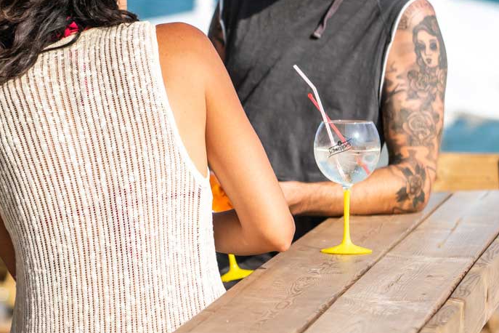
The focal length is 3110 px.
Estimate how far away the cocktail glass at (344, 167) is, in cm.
530.1
